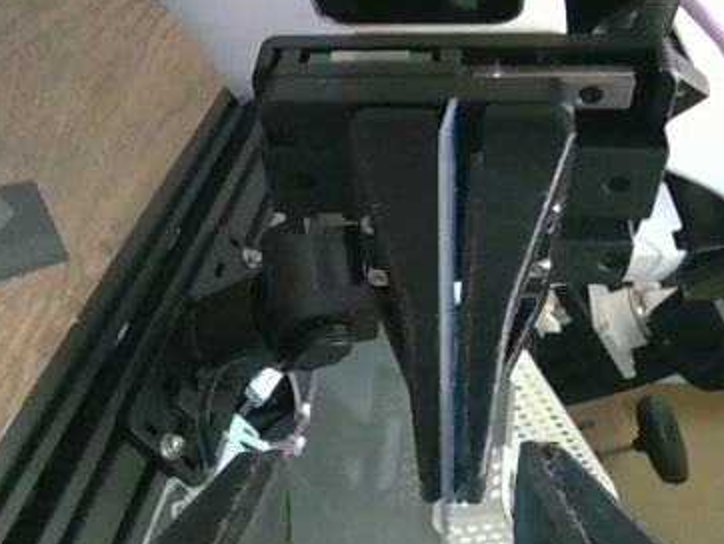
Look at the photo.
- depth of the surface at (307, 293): 46.2 cm
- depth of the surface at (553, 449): 9.1 cm
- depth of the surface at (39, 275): 46.7 cm
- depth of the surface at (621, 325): 143.3 cm
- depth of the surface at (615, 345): 143.8 cm
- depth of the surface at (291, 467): 59.6 cm
